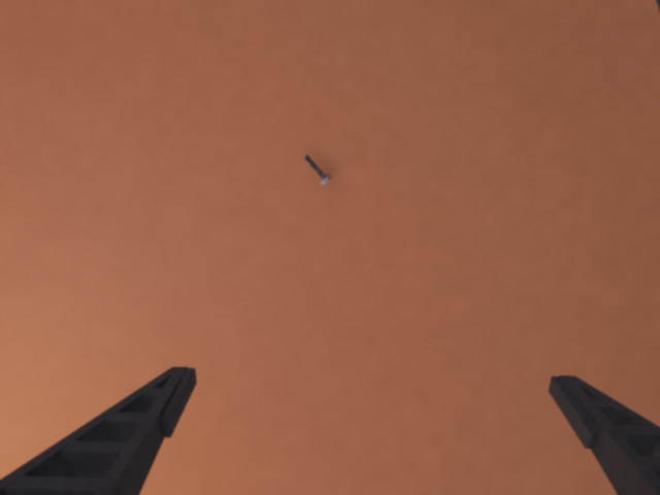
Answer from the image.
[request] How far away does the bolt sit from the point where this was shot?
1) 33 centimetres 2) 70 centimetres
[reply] 1)
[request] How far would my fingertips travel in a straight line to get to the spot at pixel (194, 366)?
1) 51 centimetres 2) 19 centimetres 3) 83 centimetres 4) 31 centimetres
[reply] 4)
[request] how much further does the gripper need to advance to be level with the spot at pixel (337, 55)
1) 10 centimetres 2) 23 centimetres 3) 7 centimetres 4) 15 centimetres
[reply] 2)
